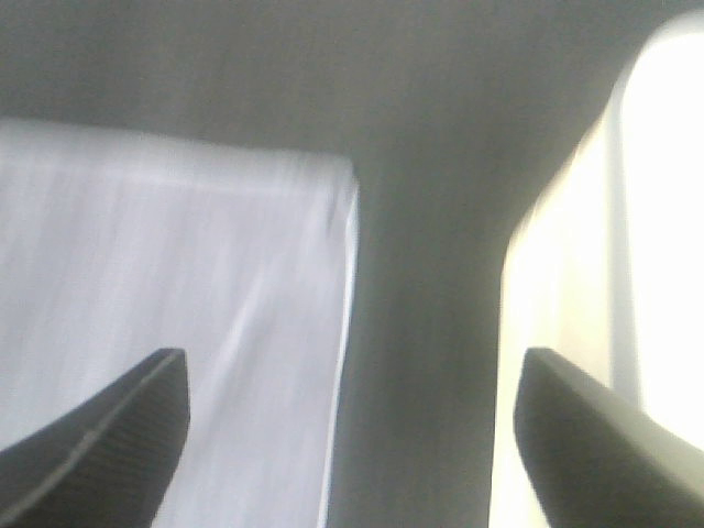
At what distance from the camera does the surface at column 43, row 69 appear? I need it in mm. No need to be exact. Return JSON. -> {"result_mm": 446}
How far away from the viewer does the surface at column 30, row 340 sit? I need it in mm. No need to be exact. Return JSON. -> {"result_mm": 375}
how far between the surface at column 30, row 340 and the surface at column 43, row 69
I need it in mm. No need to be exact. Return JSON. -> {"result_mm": 219}
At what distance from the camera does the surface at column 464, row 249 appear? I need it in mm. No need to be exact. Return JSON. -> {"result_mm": 420}
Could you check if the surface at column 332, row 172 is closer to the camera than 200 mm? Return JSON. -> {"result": false}
